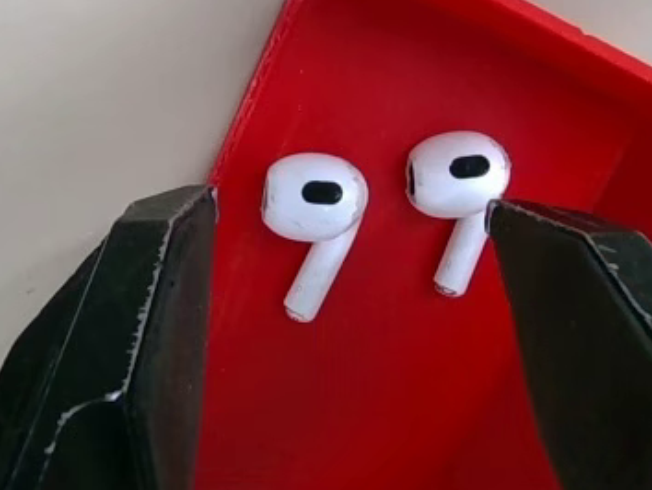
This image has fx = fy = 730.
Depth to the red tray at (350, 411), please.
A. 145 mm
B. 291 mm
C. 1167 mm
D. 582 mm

A

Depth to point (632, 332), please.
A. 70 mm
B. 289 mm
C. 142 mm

A

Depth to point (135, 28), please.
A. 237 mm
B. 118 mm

B

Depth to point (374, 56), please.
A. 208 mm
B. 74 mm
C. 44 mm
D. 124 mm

D

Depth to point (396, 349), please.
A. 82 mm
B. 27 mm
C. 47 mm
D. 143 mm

D

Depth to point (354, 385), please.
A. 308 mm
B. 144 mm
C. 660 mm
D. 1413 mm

B

